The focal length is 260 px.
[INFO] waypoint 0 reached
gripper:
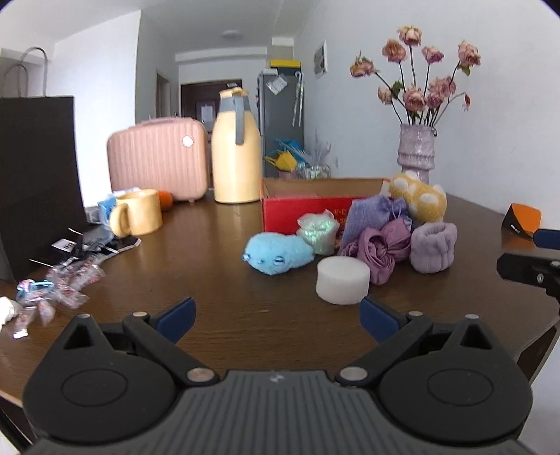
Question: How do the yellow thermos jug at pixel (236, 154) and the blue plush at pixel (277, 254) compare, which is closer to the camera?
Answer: blue plush

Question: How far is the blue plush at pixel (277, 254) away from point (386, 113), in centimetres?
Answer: 137.8

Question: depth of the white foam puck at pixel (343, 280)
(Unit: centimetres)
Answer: 26.1

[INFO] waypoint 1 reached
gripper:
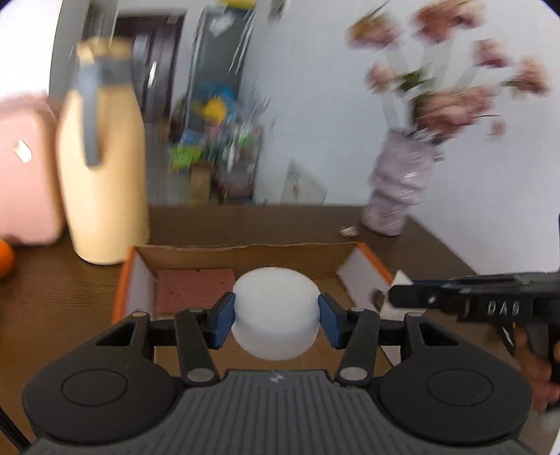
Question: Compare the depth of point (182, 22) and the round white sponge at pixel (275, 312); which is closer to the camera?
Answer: round white sponge at pixel (275, 312)

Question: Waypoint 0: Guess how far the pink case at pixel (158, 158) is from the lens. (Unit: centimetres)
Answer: 65.3

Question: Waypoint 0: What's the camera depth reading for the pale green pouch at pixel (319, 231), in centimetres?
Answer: 35.9

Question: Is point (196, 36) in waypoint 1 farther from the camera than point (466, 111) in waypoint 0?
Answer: yes

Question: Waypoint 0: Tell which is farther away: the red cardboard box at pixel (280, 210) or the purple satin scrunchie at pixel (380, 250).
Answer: red cardboard box

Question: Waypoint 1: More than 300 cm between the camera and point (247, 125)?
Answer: no

